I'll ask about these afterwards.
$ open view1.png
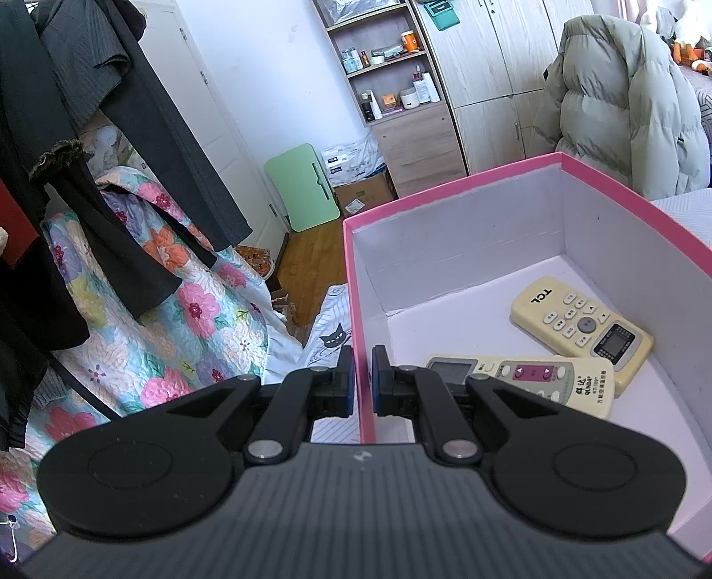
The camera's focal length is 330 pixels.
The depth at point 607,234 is 7.8 inches.
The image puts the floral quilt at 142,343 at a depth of 22.3 inches.
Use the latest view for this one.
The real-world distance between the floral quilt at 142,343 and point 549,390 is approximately 27.2 inches.
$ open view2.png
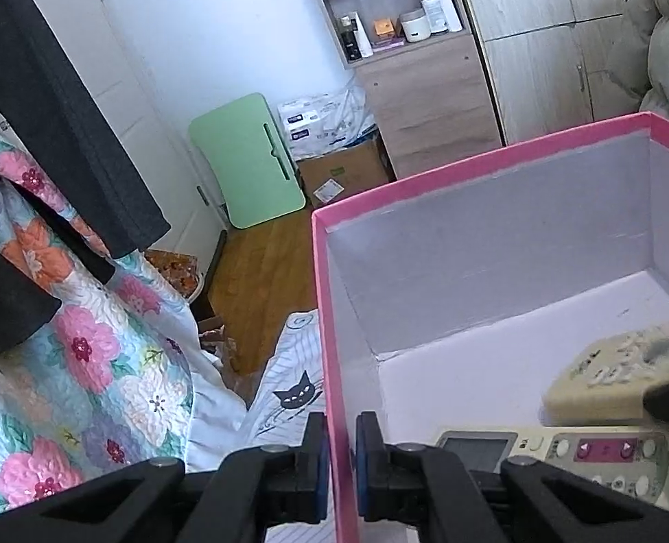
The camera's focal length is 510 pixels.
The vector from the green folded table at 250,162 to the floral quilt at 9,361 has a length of 67.7 inches.
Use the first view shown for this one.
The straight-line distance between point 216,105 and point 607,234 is 87.9 inches.
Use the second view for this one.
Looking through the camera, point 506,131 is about 71.6 inches away.
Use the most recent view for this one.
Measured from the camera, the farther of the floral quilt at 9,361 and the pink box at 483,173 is the floral quilt.
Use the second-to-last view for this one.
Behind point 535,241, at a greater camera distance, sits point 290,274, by 66.8 inches.
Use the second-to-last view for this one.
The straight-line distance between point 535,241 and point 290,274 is 70.5 inches.
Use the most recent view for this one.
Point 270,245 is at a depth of 86.1 inches.
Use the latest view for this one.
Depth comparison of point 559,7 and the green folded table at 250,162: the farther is the green folded table at 250,162.
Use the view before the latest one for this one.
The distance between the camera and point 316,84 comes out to 70.9 inches.
